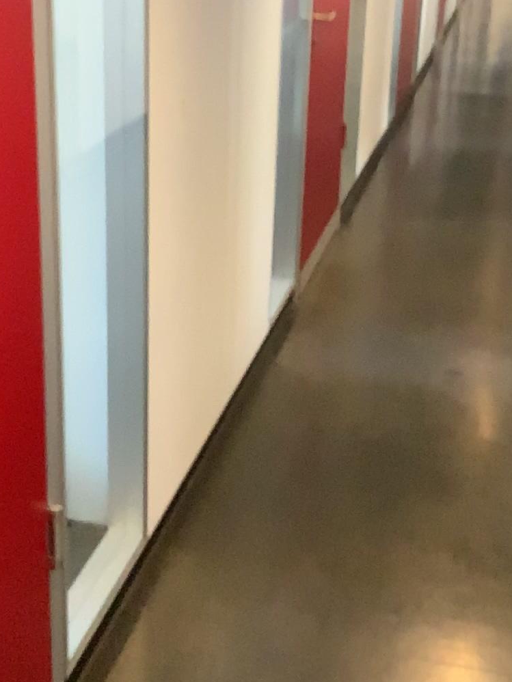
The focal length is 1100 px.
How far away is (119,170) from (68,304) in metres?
0.28

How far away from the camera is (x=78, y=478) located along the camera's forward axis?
1991mm

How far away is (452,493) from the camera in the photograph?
2.96 metres

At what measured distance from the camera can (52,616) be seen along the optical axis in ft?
6.65

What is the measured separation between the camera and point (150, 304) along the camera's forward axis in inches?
89.9

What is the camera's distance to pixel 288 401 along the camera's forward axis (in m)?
3.41

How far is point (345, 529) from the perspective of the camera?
279 centimetres

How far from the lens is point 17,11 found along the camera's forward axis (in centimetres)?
155

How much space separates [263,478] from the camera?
3.00m

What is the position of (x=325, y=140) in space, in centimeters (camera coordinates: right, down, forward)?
(27, -78, 422)

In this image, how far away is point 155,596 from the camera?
2.53 m

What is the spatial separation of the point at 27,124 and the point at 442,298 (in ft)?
9.27

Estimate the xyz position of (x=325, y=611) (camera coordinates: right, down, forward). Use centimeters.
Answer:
(15, 59, 250)

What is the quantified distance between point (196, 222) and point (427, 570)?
0.99 meters

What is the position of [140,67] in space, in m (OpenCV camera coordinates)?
(-0.21, -0.50, 1.98)
